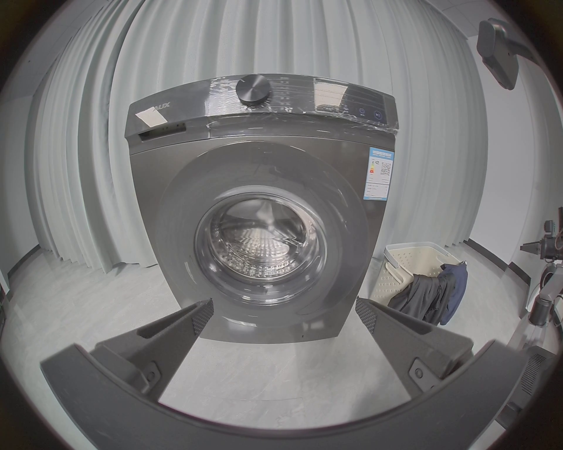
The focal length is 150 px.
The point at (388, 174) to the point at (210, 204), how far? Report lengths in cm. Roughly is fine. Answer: 37 cm
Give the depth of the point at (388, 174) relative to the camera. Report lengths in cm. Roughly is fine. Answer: 28 cm
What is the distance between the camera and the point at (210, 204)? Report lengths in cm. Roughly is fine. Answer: 27 cm
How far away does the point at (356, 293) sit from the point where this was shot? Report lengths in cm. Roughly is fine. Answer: 42 cm
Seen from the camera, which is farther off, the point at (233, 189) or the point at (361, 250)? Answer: The point at (361, 250)
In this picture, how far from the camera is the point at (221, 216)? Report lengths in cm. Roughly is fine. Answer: 33 cm
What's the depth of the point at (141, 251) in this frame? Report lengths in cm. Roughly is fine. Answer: 84 cm
